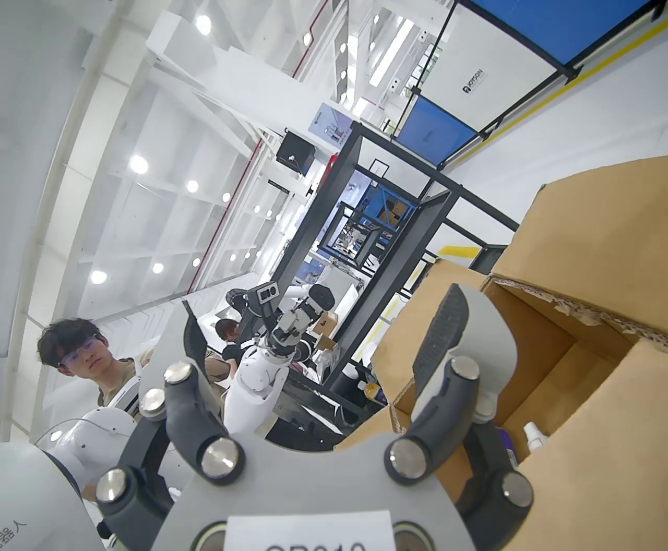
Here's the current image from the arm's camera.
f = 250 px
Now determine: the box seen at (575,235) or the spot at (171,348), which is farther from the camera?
The box seen at (575,235)
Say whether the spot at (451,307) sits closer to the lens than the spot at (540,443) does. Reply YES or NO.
YES
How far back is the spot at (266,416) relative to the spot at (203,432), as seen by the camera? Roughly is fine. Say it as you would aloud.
Fifty-one centimetres
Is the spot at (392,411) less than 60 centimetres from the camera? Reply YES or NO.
YES
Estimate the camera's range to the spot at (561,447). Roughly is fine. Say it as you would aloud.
Fifteen centimetres
